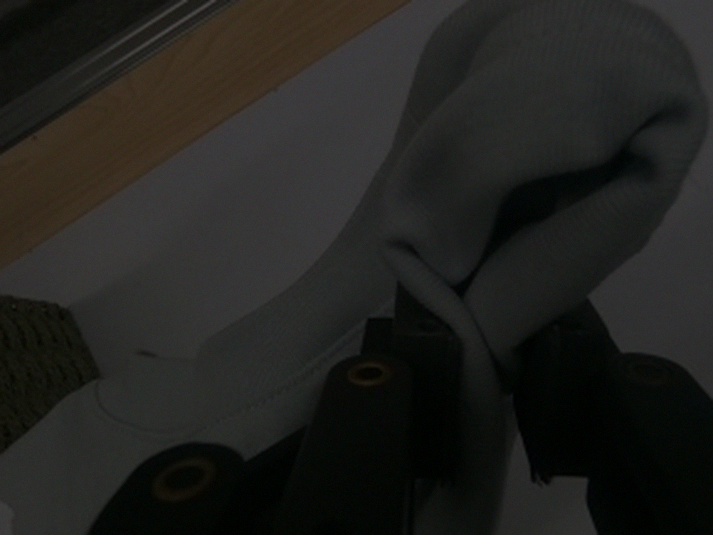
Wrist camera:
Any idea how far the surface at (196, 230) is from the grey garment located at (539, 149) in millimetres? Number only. 323
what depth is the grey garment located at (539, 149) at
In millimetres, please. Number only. 70
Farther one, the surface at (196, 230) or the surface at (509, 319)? surface at (196, 230)
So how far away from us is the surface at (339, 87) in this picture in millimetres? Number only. 363
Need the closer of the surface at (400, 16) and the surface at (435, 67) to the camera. surface at (435, 67)
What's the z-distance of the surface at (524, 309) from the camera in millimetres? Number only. 82
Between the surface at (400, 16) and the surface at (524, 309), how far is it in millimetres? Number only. 333
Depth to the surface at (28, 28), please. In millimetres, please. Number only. 1232
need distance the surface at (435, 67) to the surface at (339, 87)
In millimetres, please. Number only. 288
